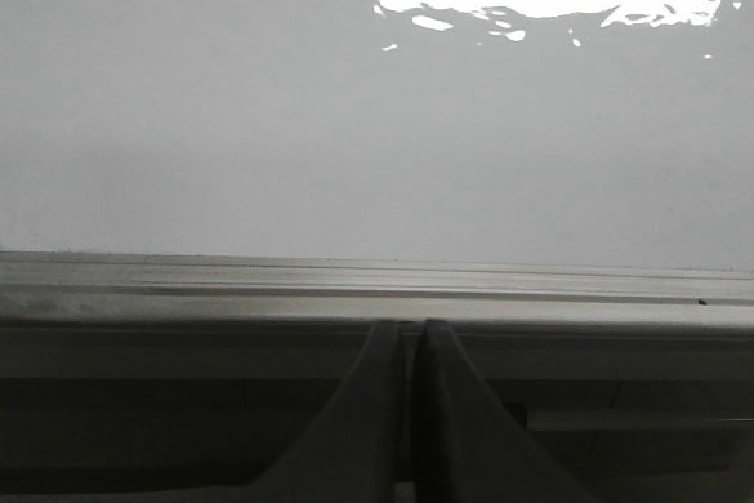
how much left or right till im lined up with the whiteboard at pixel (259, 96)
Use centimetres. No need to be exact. 4 cm left
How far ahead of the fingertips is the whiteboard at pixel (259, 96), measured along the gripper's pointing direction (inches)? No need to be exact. About 4 in
